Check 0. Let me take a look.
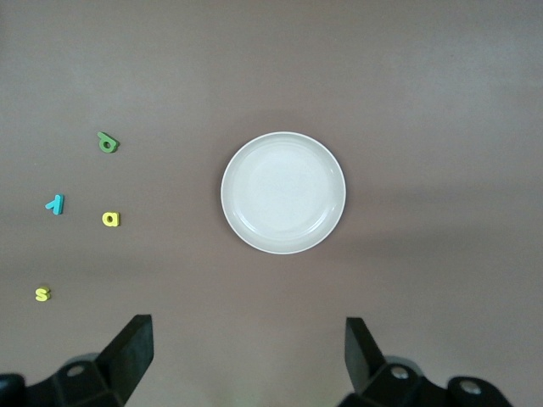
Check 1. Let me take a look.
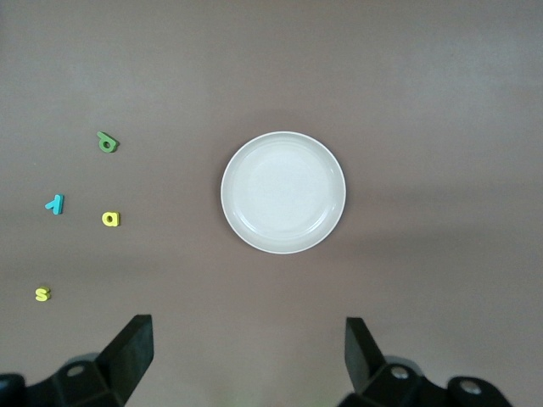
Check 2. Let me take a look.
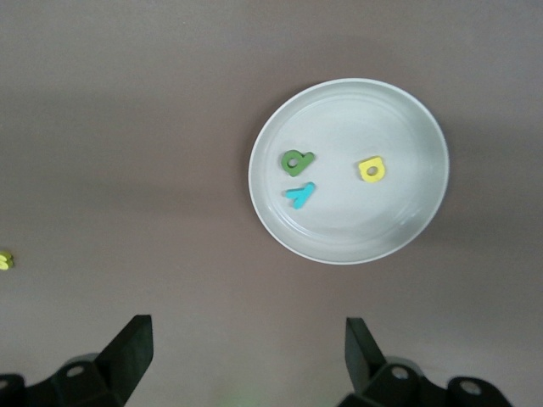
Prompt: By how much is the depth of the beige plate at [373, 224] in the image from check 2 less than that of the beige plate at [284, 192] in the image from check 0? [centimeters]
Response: 17.4 cm

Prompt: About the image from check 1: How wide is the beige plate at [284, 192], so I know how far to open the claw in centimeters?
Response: Roughly 19.9 cm

